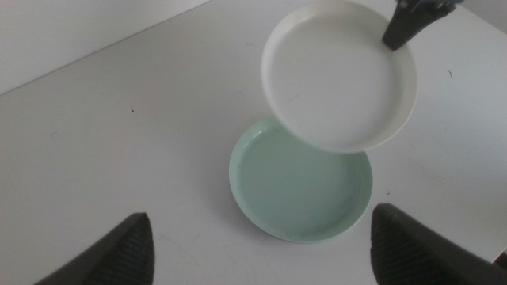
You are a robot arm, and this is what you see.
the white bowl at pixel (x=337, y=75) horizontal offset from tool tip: 93 millimeters to the right
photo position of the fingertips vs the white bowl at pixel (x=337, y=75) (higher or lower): lower
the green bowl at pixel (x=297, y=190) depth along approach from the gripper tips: 332 millimeters
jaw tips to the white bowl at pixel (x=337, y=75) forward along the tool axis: 313 millimeters
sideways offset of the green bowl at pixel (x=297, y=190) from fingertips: 57 millimeters to the right
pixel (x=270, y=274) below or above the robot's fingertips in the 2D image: below
